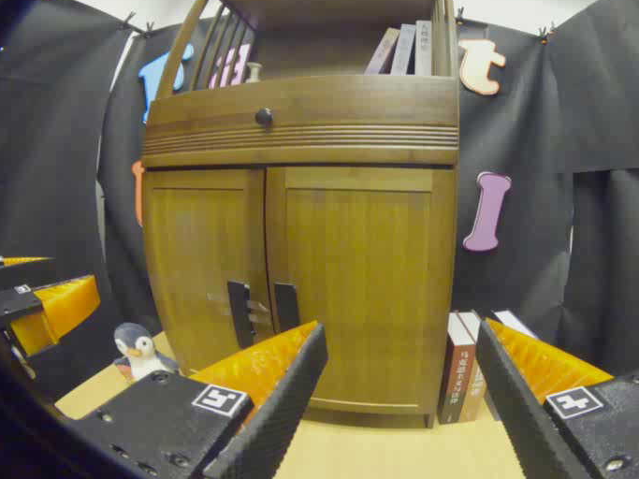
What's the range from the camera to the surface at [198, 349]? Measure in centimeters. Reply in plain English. In this image, the depth of the surface at [198, 349] is roughly 55.2 centimetres.
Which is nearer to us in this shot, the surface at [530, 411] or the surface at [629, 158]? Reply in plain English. Between the surface at [530, 411] and the surface at [629, 158], the one that comes first in depth is the surface at [530, 411].
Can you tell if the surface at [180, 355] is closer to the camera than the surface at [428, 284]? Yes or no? no
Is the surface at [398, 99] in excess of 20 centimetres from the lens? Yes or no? yes
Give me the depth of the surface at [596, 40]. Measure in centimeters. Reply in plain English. The surface at [596, 40] has a depth from the camera of 41.5 centimetres.
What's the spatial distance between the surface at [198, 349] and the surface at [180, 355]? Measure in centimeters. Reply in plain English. In the real scene, the surface at [198, 349] and the surface at [180, 355] are separated by 8.0 centimetres, point to point.
